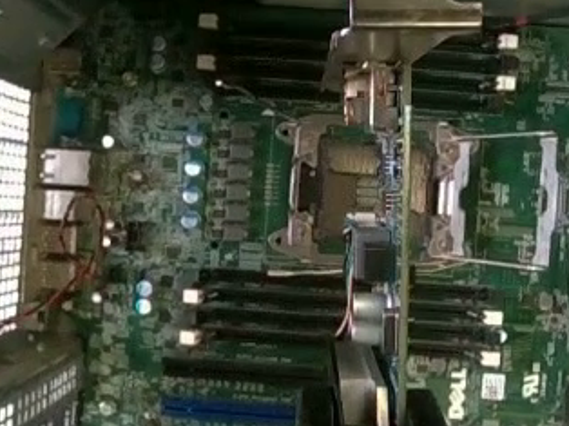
Query: Judge whether the surface at (499, 240) lies more than 20cm away from the camera. (Y/N)
Result: Y
Query: I need to know which of the surface at (120, 203) and the surface at (531, 0) is farther from the camera.
Result: surface at (120, 203)
Query: What's the camera depth reading for the surface at (241, 338), in cm? Just the number.
Result: 37.6
Query: Determine whether the surface at (461, 191) is located at a distance greater than 20cm from the camera. (Y/N)
Result: Y
Query: Can you tell how far the surface at (241, 183) is from the camera, in cm? Just the number.
Result: 37.6
Query: What is the distance between the camera and the surface at (169, 113), in cm? Just the number.
Result: 38.2
